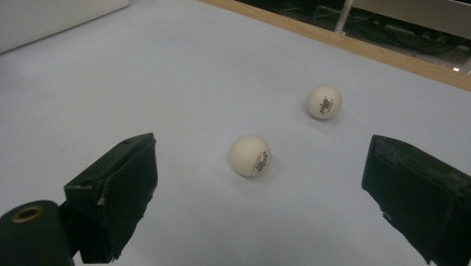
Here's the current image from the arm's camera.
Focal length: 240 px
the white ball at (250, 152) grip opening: 1.5 inches
